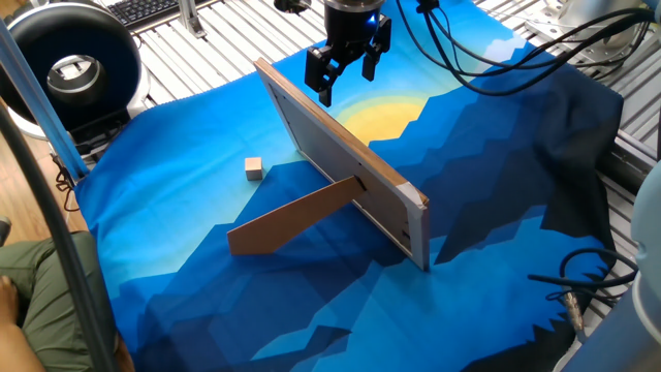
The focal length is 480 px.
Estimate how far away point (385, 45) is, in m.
0.720
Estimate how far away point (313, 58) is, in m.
0.645
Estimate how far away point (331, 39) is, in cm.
64.6
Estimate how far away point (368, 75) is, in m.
0.758
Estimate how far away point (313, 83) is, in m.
0.671
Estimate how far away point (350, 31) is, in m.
0.622
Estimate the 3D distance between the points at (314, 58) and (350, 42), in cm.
5.8
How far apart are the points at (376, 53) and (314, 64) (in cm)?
11.5
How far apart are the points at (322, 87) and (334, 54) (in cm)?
5.3
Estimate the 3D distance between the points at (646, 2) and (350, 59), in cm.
38.4
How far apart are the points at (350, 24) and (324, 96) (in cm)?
12.4
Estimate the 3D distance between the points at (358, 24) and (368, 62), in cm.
13.0
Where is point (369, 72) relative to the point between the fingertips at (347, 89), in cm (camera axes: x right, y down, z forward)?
3.4, -2.7, 0.7
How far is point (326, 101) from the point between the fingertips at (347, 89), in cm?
5.0
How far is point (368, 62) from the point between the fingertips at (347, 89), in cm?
5.2
